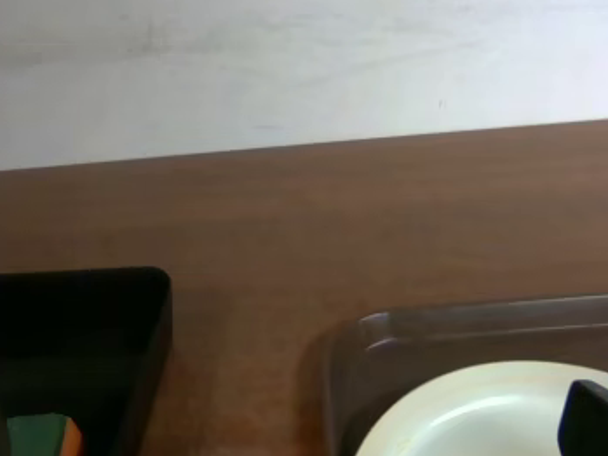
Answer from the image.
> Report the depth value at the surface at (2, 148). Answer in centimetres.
61.0
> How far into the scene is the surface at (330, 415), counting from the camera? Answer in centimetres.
30.0
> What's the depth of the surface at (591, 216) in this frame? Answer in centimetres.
45.7
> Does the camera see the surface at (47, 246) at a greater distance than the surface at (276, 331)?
yes
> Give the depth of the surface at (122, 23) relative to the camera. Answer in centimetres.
54.7
